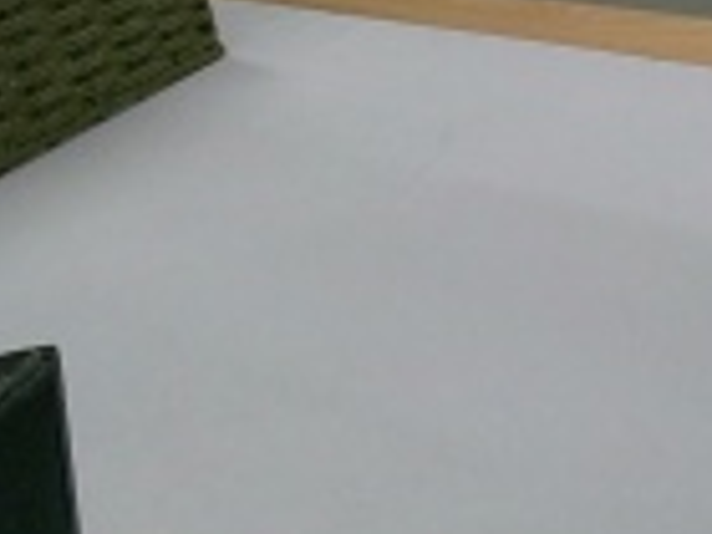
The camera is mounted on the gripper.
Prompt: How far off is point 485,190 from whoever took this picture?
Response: About 42.5 centimeters.

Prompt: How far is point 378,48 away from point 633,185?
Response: About 20.1 centimeters.

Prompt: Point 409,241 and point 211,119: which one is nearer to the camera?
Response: Point 409,241.

